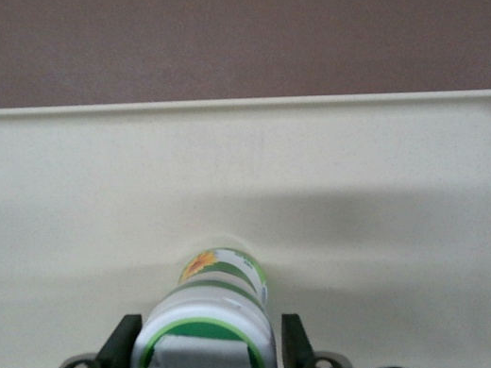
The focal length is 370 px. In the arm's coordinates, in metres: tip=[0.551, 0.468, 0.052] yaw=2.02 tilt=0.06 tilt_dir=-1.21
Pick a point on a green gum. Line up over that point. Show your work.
Green gum: pixel (205, 351)
Where the gripper would land: (212, 326)
Offset right in the image: about 0.001 m
Offset up in the image: about 0.004 m
Image right, in the arm's axes = (cos(yaw), sin(yaw)) = (cos(2.02), sin(2.02)) = (-0.434, 0.901)
Image up, in the arm's axes = (-sin(yaw), cos(yaw)) = (-0.901, -0.434)
Move = offset right * image right + offset up * image up = 0.001 * (-0.434, 0.901) + 0.004 * (-0.901, -0.434) = (-0.004, -0.001) m
Goal = tip + move = (0.551, 0.468) + (-0.004, -0.001) = (0.547, 0.467) m
Length of the move = sqrt((-0.004)^2 + (-0.001)^2) = 0.004 m
Already lined up (within 0.02 m)? 0.004 < 0.02, so yes
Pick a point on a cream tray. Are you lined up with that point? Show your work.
Cream tray: pixel (382, 209)
Where the gripper would land: (212, 326)
Offset right in the image: about 0.089 m
Offset up in the image: about 0.040 m
Image right, in the arm's axes = (cos(yaw), sin(yaw)) = (cos(2.02), sin(2.02)) = (-0.434, 0.901)
Image up, in the arm's axes = (-sin(yaw), cos(yaw)) = (-0.901, -0.434)
Move = offset right * image right + offset up * image up = 0.089 * (-0.434, 0.901) + 0.040 * (-0.901, -0.434) = (-0.075, 0.063) m
Goal = tip + move = (0.551, 0.468) + (-0.075, 0.063) = (0.476, 0.531) m
Length of the move = sqrt((-0.075)^2 + 0.063^2) = 0.098 m
Lined up (within 0.02 m)? 0.098 >= 0.02, so no
